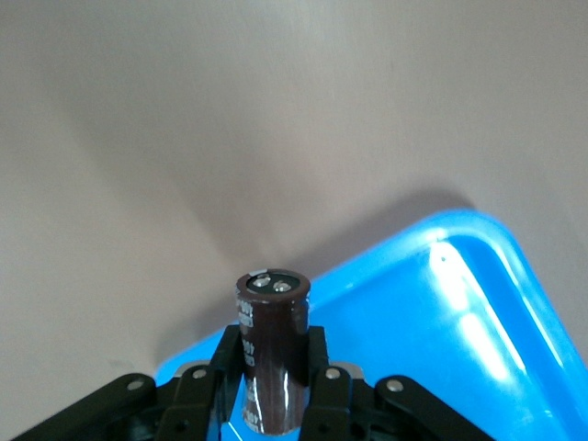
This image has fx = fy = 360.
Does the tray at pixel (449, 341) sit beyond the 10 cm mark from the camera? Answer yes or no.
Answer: yes
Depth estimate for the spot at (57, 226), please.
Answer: about 26.6 cm
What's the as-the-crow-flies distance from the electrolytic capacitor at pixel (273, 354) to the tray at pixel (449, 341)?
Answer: about 15.9 cm
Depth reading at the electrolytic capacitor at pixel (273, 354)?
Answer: about 13.7 cm
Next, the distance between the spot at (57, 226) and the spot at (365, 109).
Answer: about 23.9 cm
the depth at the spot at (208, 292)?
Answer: about 26.2 cm
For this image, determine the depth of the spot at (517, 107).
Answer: about 21.5 cm
